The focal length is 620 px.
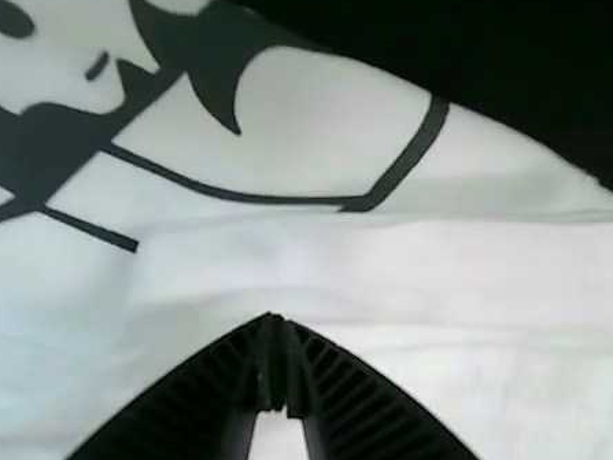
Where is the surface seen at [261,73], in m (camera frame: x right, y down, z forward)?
(-0.009, -0.033, 0.131)

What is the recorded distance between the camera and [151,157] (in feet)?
0.45

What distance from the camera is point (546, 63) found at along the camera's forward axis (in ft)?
0.43

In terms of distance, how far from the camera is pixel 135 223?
0.14 meters

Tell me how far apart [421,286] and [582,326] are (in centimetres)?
4.1

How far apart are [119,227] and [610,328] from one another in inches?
4.68

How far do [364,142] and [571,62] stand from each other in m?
0.05

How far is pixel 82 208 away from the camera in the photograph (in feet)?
0.46

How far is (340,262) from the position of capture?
0.14 m

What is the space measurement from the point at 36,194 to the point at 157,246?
2.9 cm

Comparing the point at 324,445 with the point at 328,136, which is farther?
the point at 328,136

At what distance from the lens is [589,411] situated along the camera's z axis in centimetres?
15.3

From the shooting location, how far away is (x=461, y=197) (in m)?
0.14

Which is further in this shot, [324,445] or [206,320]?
[206,320]

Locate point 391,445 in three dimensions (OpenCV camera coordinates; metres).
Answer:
(0.013, 0.033, 0.093)

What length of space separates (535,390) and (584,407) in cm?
1.4

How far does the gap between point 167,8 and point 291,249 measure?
2.21 inches

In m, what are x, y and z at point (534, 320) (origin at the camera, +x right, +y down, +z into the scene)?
(0.055, 0.022, 0.147)

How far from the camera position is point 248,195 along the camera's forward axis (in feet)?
0.46

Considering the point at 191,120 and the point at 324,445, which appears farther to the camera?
the point at 191,120

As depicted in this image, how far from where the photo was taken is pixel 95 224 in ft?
0.47
